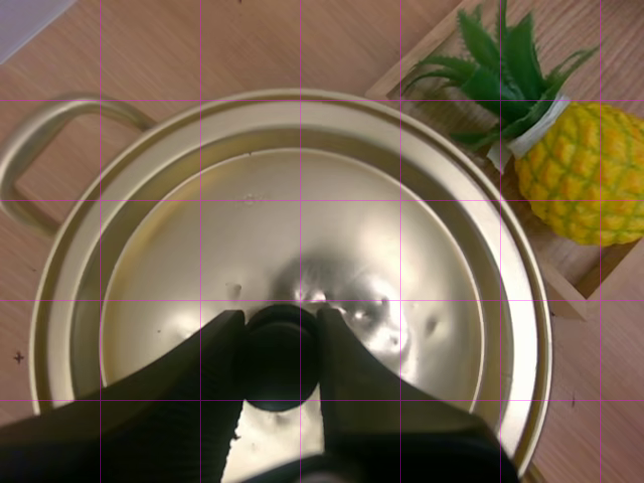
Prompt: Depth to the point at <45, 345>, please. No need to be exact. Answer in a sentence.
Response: The image puts the point at <45, 345> at a depth of 13 cm.

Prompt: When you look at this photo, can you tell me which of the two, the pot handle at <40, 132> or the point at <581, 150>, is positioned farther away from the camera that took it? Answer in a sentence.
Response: Between the pot handle at <40, 132> and the point at <581, 150>, the more distant from the lens is the point at <581, 150>.

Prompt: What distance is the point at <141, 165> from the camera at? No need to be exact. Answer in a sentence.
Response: The camera's distance to the point at <141, 165> comes out to 13 cm.

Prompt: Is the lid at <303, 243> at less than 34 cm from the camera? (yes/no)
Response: yes

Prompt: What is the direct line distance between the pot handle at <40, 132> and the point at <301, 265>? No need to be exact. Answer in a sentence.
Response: The 3D distance between the pot handle at <40, 132> and the point at <301, 265> comes to 9 cm.

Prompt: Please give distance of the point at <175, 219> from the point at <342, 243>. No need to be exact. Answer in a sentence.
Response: The Euclidean distance from the point at <175, 219> to the point at <342, 243> measures 6 cm.

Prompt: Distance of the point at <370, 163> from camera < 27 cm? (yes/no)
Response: yes

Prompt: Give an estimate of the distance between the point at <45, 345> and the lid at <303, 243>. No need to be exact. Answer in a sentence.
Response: The real-world distance between the point at <45, 345> and the lid at <303, 243> is approximately 9 cm.

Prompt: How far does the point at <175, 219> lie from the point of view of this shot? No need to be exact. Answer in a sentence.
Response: The point at <175, 219> has a depth from the camera of 14 cm.

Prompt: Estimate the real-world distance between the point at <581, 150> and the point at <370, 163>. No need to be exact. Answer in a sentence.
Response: In the real scene, the point at <581, 150> and the point at <370, 163> are separated by 9 cm, point to point.

